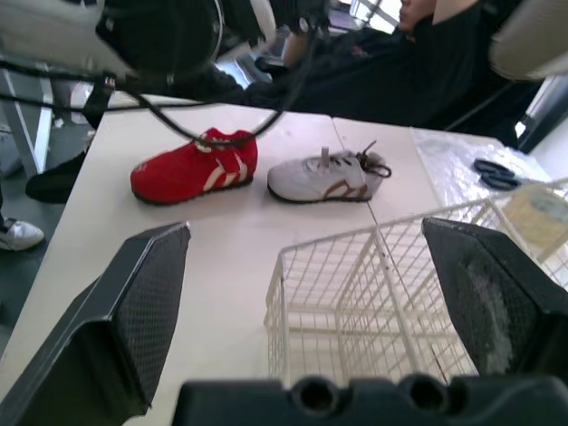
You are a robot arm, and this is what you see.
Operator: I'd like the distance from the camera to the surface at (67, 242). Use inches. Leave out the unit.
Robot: 14.3
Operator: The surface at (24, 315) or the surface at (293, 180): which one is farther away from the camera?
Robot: surface at (293, 180)
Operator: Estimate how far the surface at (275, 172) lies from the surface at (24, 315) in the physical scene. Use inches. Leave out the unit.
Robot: 12.0
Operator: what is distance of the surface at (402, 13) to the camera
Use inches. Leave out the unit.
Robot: 36.5
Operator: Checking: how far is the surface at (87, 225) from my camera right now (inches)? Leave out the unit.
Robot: 15.1
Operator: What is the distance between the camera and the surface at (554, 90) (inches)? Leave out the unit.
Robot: 34.7
